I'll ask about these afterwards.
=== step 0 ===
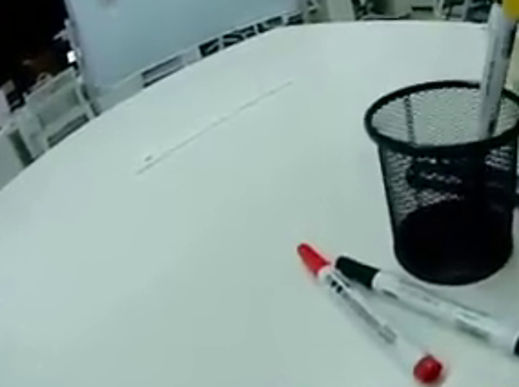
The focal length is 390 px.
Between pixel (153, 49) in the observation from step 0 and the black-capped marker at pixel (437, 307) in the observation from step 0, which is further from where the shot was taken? pixel (153, 49) in the observation from step 0
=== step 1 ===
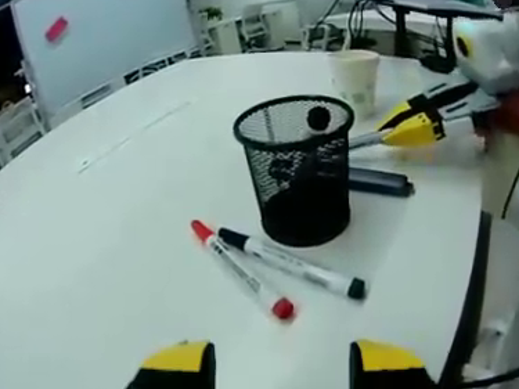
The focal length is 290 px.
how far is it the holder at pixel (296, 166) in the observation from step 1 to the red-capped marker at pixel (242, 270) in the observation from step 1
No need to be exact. 3 inches
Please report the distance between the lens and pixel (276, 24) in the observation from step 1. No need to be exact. 171 inches
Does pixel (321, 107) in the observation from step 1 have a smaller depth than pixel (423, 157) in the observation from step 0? no
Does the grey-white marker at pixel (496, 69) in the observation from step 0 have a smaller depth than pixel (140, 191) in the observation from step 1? yes
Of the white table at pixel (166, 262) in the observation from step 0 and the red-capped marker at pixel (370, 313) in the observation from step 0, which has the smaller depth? the red-capped marker
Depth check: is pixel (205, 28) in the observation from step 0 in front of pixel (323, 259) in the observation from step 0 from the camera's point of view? no
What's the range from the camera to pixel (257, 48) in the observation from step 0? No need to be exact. 41 inches
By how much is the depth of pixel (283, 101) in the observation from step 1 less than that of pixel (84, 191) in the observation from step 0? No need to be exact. 13 inches
